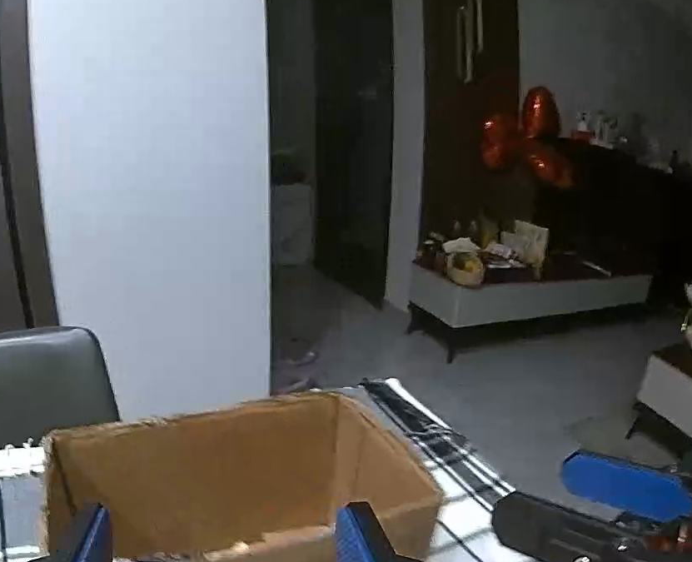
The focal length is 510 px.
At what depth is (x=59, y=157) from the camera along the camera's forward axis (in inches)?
42.18

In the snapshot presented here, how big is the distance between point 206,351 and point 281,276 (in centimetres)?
210.6

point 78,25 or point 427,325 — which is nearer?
point 78,25

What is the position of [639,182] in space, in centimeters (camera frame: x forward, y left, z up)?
(313.6, -208.6, 77.1)

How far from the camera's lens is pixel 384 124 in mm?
2775

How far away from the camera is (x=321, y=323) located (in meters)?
2.757

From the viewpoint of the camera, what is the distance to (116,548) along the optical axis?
34.3 cm

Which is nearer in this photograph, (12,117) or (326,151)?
(12,117)

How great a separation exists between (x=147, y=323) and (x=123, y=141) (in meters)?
0.497

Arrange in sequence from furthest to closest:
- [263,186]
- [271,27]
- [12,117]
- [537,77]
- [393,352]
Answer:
[271,27]
[537,77]
[393,352]
[263,186]
[12,117]

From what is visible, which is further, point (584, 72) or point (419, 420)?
point (584, 72)

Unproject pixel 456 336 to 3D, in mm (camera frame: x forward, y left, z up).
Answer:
(2534, -561, -261)

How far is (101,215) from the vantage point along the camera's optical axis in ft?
3.817

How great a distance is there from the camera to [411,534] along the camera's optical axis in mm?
273

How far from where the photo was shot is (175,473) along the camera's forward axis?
0.349 meters

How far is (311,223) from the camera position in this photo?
11.889 feet

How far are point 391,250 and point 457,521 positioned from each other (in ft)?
8.062

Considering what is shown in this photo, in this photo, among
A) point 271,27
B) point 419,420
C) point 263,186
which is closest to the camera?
point 419,420

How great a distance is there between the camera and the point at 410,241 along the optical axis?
2.697 meters

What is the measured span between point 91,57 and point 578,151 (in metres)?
2.665

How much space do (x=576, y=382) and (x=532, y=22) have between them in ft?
6.506

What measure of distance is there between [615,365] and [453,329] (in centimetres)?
104.6

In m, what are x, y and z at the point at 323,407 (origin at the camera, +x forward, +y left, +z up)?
(0.393, 0.017, -0.099)
